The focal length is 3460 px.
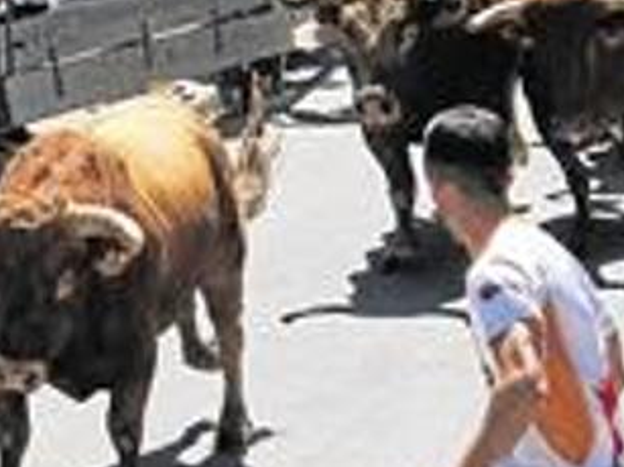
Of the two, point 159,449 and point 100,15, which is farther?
point 100,15

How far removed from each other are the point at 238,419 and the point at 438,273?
2795 millimetres

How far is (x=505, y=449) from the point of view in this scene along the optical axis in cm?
724

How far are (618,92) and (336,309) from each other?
1.76 metres

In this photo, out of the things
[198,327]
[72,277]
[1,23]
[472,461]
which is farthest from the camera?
[1,23]

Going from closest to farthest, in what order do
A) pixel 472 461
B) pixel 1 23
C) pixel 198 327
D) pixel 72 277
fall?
pixel 472 461 → pixel 72 277 → pixel 198 327 → pixel 1 23

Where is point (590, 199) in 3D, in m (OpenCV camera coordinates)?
(1.26, -0.15, 15.68)

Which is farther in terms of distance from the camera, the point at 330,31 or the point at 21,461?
the point at 330,31

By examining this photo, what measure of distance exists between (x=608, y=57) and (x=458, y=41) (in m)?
0.71

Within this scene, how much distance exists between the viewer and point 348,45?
14.5 m

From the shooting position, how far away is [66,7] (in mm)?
17172

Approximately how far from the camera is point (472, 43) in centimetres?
1457

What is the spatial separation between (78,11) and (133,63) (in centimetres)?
64

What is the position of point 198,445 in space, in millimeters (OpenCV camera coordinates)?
(-396, 739, 12043)

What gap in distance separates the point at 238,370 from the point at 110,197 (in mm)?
1264

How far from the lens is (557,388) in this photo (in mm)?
7483

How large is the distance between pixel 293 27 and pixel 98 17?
8.36 ft

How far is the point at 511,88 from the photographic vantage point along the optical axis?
14.7m

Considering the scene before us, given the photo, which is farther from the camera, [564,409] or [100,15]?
[100,15]

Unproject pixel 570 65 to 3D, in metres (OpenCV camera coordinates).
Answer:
(1.09, -0.71, 14.64)

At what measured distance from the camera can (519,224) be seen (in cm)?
756

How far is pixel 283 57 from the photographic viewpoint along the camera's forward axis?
1944cm

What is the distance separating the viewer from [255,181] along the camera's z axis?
12.1m
